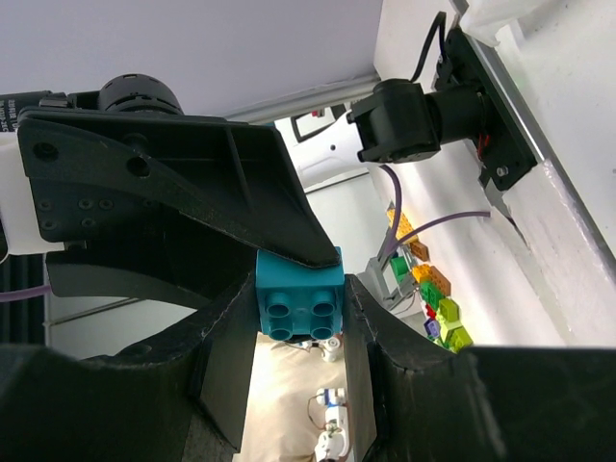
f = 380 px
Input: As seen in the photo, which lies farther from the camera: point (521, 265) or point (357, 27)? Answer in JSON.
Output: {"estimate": "point (357, 27)"}
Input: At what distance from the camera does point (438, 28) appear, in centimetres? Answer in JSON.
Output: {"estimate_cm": 49}
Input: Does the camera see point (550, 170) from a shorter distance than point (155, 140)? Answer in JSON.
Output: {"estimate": false}
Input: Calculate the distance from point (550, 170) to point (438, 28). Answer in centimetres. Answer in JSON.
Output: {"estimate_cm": 25}
